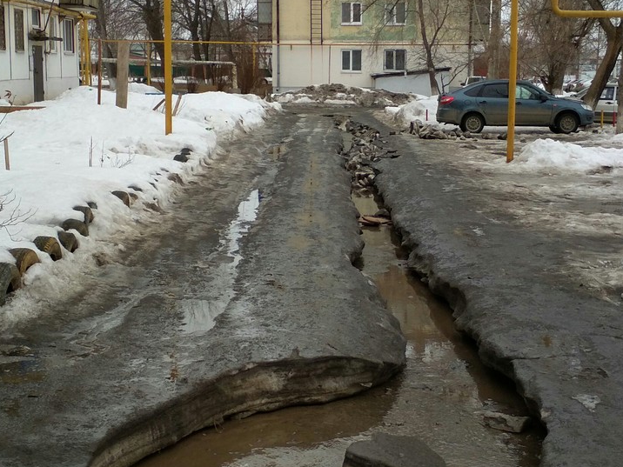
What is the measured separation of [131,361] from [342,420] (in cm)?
143

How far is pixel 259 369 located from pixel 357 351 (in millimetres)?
761

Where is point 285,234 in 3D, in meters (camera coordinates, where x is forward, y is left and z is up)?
(11.41, 0.29, -0.01)

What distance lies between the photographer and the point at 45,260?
27.5ft

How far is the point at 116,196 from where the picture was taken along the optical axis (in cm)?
1179

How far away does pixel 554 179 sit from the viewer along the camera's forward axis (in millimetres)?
17670

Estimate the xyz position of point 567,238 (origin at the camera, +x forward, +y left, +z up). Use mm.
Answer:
(11283, -2906, -59)

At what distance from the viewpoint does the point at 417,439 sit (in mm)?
5072

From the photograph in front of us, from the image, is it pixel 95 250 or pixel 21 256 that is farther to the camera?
pixel 95 250

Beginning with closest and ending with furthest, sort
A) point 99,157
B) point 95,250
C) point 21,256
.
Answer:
1. point 21,256
2. point 95,250
3. point 99,157

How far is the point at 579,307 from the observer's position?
7.97 metres

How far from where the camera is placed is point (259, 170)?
18880 millimetres

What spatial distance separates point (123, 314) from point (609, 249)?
5.41 m

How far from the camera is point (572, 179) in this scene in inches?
694

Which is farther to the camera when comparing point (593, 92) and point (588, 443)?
point (593, 92)

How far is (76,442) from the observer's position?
5022 millimetres

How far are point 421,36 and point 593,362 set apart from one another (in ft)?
169

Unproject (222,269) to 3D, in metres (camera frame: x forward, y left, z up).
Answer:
(9.61, 0.85, -0.34)

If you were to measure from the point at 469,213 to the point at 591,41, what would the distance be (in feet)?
124

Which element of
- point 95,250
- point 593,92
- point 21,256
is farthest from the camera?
point 593,92

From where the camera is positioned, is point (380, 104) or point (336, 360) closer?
point (336, 360)

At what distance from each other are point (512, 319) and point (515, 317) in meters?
0.05

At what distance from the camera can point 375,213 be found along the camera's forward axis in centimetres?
1455
